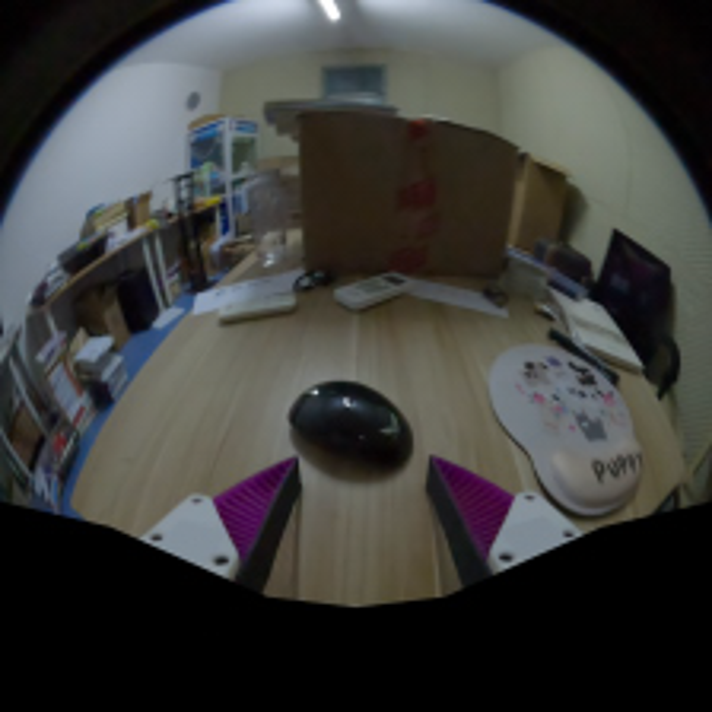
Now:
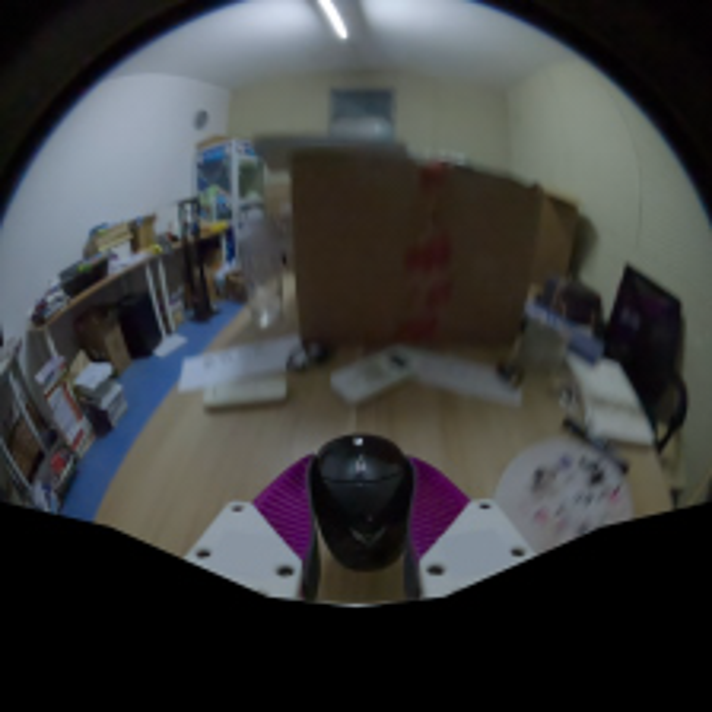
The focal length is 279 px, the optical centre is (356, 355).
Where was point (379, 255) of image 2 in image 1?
[375, 192]
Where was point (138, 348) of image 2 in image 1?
[136, 322]
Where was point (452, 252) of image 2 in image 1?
[438, 190]
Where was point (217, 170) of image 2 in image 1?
[210, 147]
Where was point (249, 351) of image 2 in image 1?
[257, 281]
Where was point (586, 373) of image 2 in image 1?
[569, 302]
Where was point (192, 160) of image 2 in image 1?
[185, 139]
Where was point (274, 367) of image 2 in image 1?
[282, 289]
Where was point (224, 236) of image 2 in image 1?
[218, 210]
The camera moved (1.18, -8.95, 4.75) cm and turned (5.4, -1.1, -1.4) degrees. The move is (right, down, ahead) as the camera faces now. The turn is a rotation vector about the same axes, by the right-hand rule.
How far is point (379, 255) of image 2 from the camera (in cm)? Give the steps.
In image 1: (375, 192)
Lens distortion: too large to triangulate
Estimated depth ≈ 39.3 cm
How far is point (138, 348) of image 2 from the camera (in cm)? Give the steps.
In image 1: (136, 322)
Lens distortion: too large to triangulate
Estimated depth ≈ 165.4 cm
